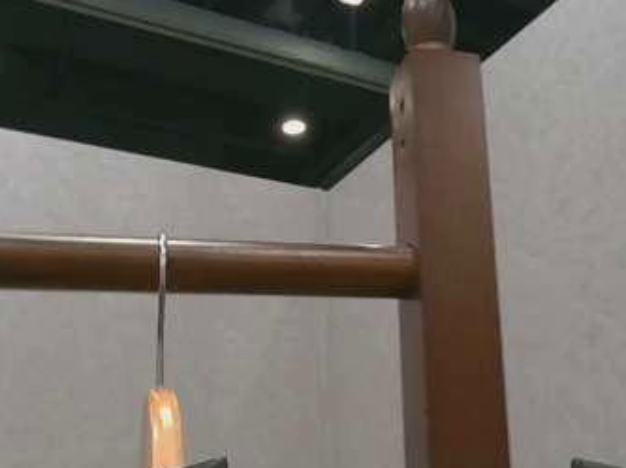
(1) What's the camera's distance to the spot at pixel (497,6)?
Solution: 447.5 cm
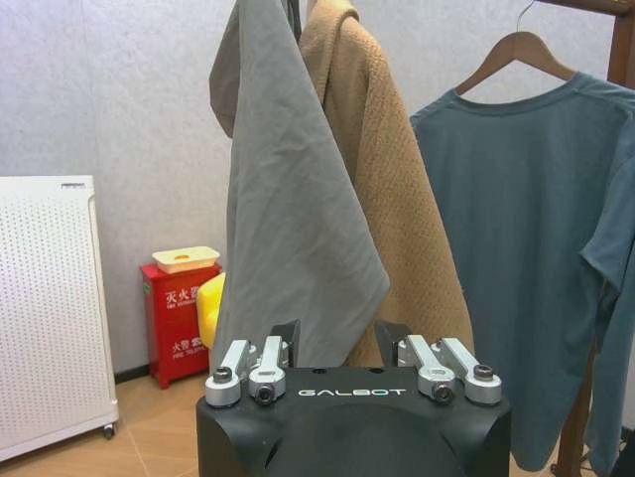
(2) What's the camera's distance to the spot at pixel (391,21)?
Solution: 222.9 cm
